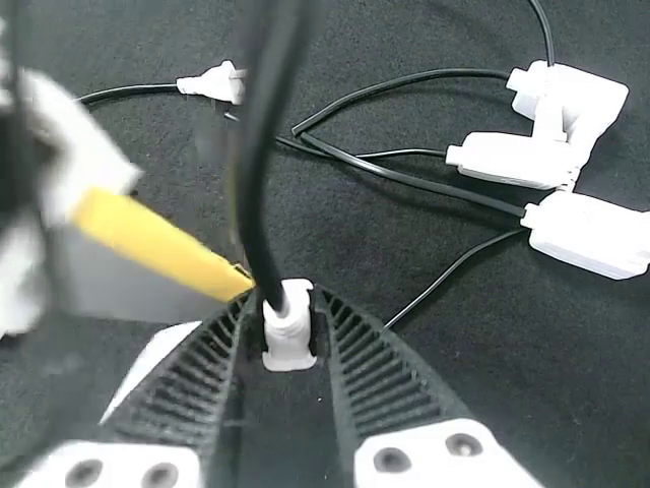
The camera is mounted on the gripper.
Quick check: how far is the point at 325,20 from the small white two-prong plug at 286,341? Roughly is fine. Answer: I get 24 cm.
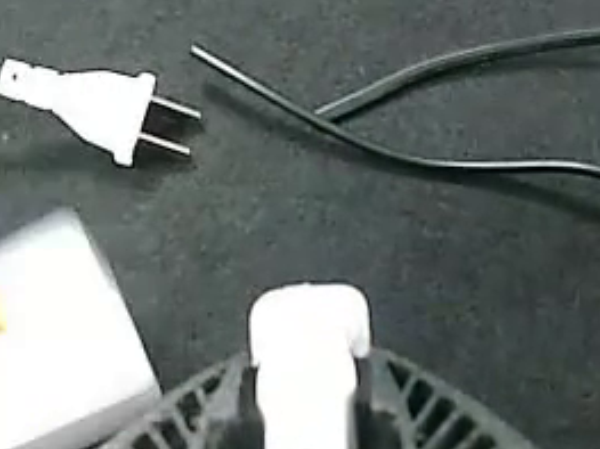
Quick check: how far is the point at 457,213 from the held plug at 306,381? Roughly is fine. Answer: I get 15 cm.
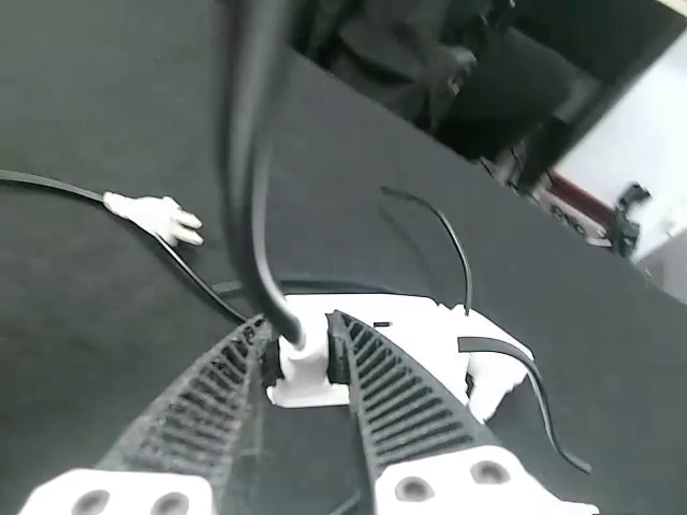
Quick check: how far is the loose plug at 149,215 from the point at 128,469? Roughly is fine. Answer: I get 20 cm.
